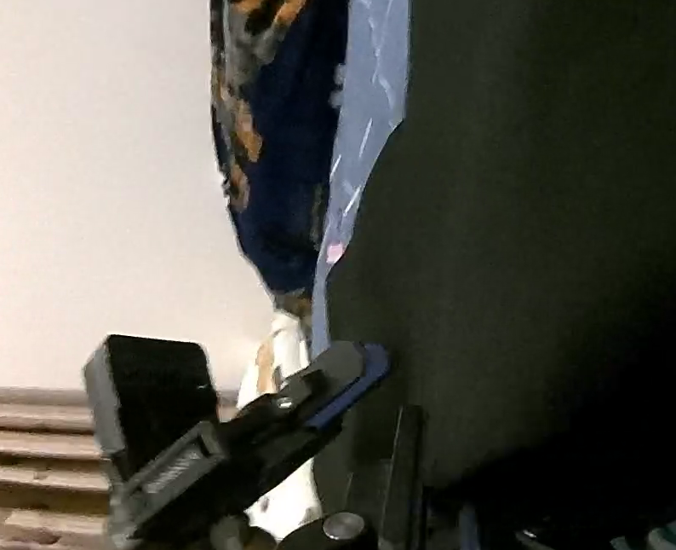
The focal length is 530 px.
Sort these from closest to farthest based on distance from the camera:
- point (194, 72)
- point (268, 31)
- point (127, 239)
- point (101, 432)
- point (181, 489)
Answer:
point (181, 489), point (101, 432), point (268, 31), point (194, 72), point (127, 239)

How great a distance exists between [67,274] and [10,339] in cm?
36.5

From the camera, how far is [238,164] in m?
0.650

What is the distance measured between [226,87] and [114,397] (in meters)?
0.466

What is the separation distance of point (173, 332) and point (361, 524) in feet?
3.859

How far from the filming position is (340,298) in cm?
36.4

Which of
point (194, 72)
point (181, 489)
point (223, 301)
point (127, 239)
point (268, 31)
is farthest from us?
point (223, 301)

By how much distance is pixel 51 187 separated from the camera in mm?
822

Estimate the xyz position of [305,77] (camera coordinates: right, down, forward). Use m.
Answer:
(-0.038, -0.194, 0.494)

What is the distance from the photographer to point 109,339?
0.266 meters

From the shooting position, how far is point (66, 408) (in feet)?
4.431

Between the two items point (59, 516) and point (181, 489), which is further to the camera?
point (59, 516)

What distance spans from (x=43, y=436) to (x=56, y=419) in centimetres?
6.6

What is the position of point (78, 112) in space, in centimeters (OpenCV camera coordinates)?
(-41.2, -24.7, 71.7)

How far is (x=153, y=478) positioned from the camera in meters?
0.208

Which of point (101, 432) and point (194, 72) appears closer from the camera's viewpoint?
point (101, 432)

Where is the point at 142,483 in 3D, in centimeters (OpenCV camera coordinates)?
(-9.1, 9.0, 21.0)

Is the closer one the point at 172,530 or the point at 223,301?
the point at 172,530

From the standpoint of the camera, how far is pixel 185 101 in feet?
2.395

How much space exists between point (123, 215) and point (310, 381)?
0.791 m

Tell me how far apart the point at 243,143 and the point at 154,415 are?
1.330 feet

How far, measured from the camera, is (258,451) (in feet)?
0.724

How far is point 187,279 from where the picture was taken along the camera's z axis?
1.041 metres
